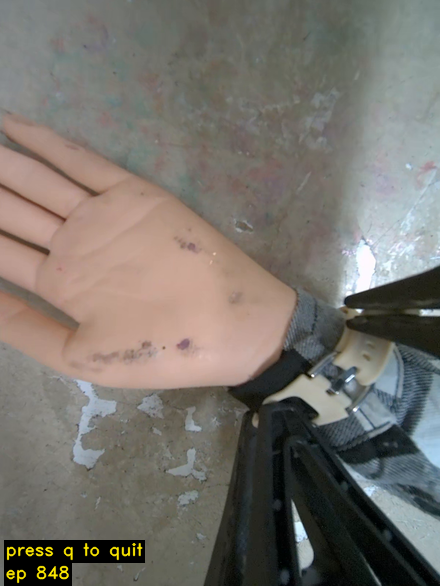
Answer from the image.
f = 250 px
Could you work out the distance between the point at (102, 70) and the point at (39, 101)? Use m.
0.033 metres
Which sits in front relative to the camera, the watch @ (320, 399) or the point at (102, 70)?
the watch @ (320, 399)
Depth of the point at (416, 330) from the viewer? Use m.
0.063 metres
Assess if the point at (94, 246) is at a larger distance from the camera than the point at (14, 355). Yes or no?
no
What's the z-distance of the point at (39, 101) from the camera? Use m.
0.130 metres
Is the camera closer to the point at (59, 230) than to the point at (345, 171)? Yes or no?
yes
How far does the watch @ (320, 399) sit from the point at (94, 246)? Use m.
0.104 metres
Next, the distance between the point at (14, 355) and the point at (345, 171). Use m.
0.195 metres
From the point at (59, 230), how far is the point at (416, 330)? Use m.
0.127 metres
